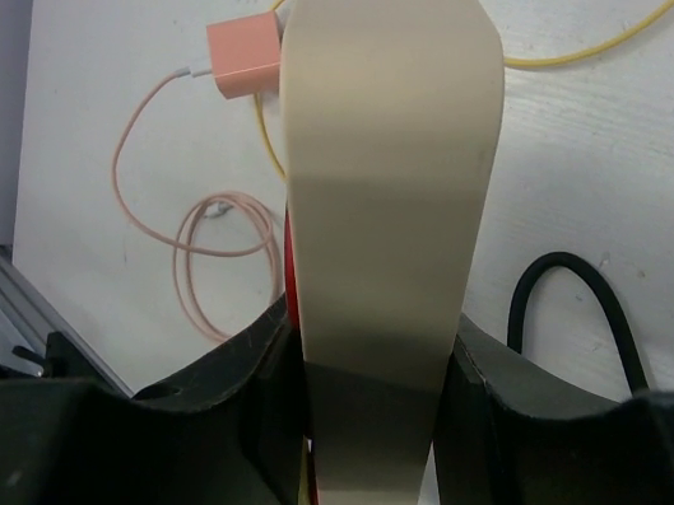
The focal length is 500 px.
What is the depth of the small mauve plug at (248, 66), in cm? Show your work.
Physical span ≈ 4.4 cm
Edges: (239, 18), (253, 93)
Span in the image = √((253 − 239)² + (93 − 18)²) = 76 px
Distance from the camera = focal length × physical span / span in the image = 500 × 4.4 / 76 = 28.9 cm
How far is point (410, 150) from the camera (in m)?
0.073
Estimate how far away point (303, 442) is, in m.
0.120
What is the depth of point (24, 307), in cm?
58.8
